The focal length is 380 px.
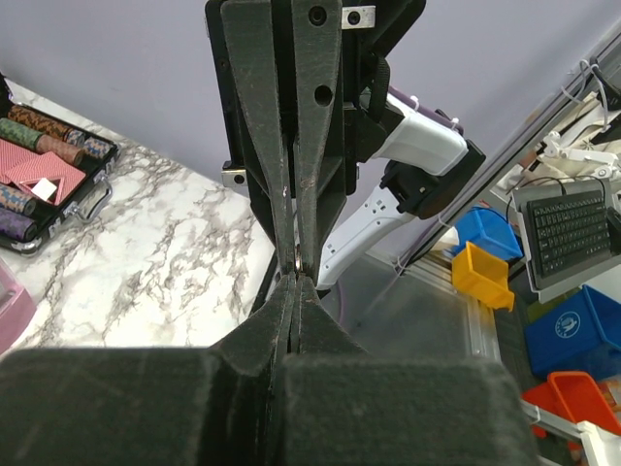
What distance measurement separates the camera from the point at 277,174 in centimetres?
15.9

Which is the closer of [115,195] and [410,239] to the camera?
[115,195]

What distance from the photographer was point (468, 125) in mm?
722

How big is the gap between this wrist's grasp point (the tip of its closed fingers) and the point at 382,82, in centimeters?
21.2

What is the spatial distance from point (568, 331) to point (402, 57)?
2051mm

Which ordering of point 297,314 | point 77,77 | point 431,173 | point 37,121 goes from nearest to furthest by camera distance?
1. point 297,314
2. point 431,173
3. point 37,121
4. point 77,77

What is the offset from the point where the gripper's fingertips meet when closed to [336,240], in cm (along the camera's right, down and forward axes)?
(4.3, -1.5, 45.3)

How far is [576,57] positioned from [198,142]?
745 millimetres

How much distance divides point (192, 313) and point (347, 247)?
30.1 centimetres

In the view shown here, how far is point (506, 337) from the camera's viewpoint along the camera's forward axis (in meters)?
2.297

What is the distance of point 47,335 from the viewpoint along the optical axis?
0.547 m

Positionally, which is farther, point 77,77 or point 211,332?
point 77,77

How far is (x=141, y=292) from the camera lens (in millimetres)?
650

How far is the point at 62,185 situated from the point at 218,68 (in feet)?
2.108

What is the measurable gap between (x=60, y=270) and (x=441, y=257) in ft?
2.995

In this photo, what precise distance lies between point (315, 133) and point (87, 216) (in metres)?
0.666

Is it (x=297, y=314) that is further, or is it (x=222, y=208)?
(x=222, y=208)

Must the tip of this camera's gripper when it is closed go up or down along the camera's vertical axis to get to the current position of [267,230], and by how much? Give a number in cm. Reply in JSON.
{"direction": "up", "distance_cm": 2.2}

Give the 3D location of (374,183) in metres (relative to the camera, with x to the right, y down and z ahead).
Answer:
(0.138, -0.123, 0.860)

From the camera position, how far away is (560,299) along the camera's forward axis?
2337 mm

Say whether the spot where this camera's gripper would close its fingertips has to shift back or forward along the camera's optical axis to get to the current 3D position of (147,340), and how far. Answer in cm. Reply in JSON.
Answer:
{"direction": "forward", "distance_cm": 45.5}

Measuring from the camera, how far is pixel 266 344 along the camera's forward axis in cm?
8.2

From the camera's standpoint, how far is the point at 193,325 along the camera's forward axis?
0.652m

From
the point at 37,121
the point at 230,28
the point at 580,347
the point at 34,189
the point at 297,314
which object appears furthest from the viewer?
the point at 580,347

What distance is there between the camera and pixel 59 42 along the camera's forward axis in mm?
782

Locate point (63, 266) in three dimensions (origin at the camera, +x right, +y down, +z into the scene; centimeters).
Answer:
(-41.0, 4.7, 61.9)

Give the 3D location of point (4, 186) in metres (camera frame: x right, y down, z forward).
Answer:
(-0.501, -0.082, 0.610)
